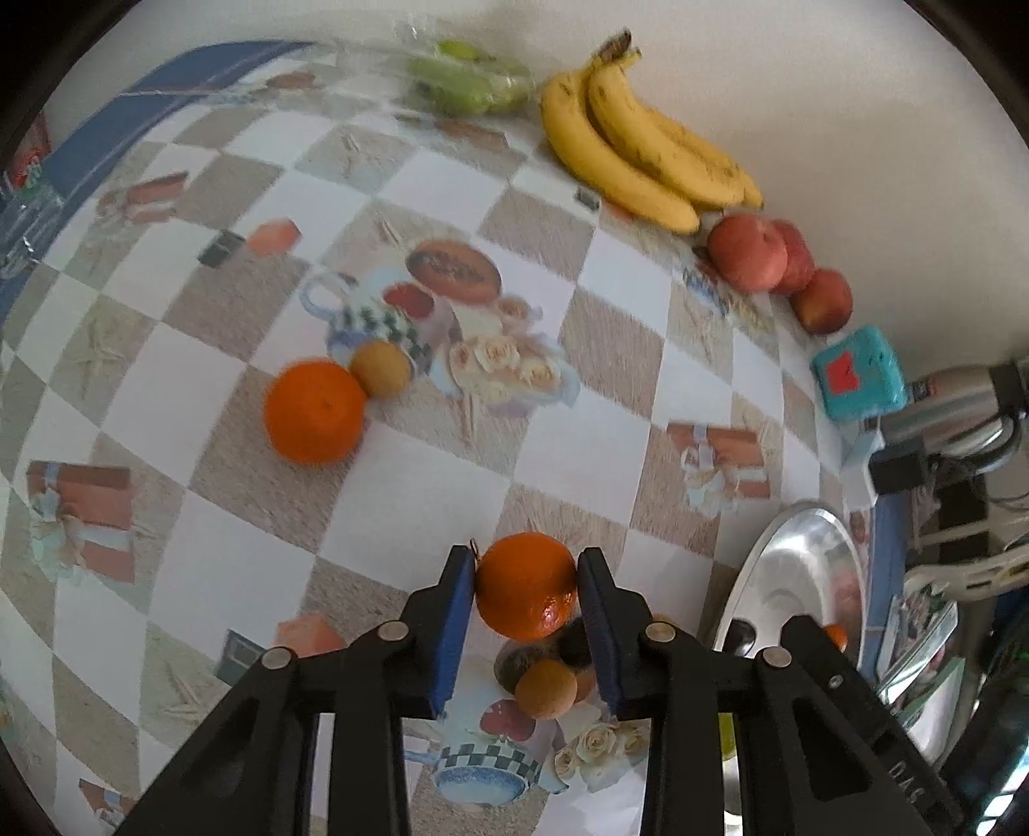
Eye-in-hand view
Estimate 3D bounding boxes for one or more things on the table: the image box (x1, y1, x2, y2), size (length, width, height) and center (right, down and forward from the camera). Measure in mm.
- small light brown ball: [514, 659, 578, 720]; [25, 24, 21]; [11, 112, 138] mm

